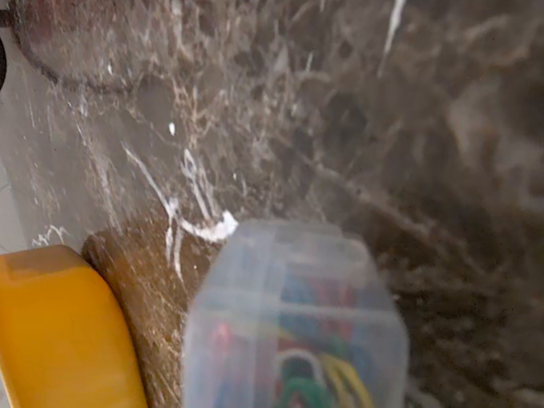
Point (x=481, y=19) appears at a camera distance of 7.1 cm.
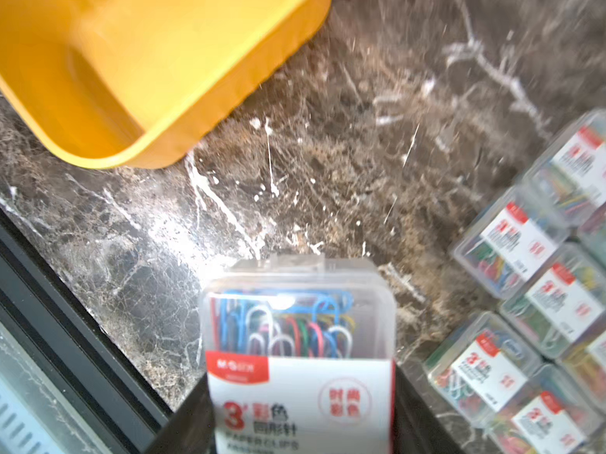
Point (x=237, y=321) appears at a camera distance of 6.9 cm.
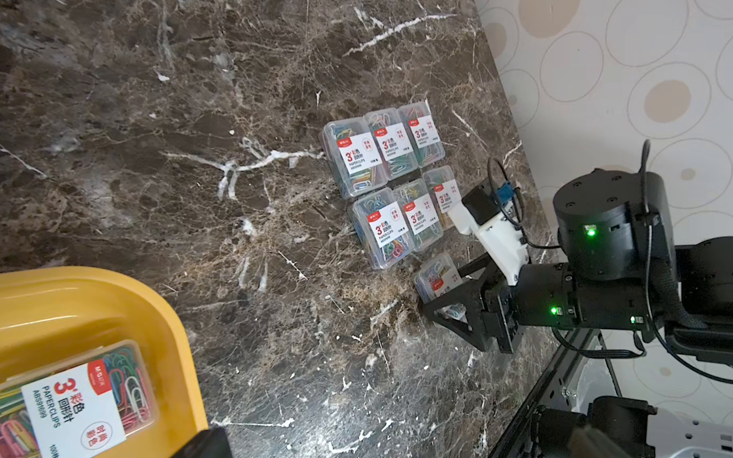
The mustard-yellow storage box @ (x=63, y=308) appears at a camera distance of 21.9 cm.
